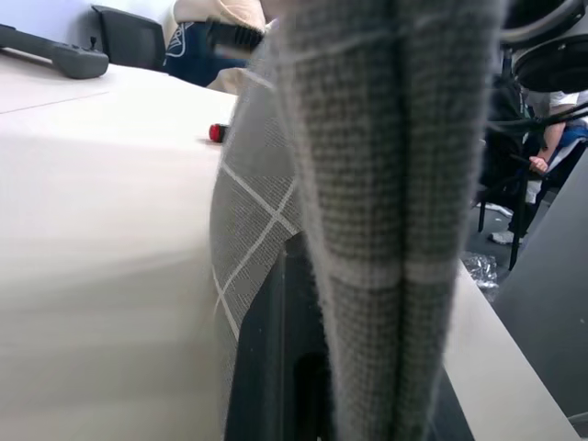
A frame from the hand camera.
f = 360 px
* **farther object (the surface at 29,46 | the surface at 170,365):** the surface at 29,46
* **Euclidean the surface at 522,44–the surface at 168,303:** 29 cm
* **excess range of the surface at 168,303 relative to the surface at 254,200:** 4 cm
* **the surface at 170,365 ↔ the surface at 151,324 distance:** 2 cm
